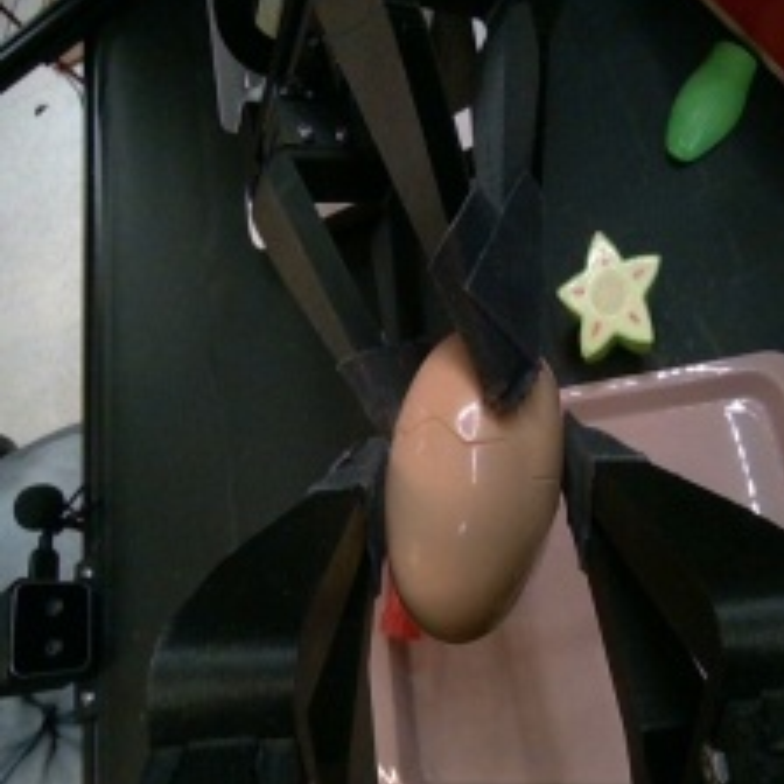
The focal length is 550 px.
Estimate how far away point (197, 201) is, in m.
0.417
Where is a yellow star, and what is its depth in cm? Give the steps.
Pixel: (607, 299)
Endpoints: (558, 292), (645, 300)
Span in pixels = √((645 - 558)² + (300 - 292)²) = 87 px
Real span ≈ 4.0 cm
Depth = focal length × real span / span in pixels = 550 × 4.0 / 87 = 25.3 cm
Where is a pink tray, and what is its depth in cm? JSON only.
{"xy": [519, 726], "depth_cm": 25.2}
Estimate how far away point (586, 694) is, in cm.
24.6
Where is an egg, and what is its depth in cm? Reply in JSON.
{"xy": [470, 491], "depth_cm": 11.3}
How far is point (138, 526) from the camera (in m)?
0.357
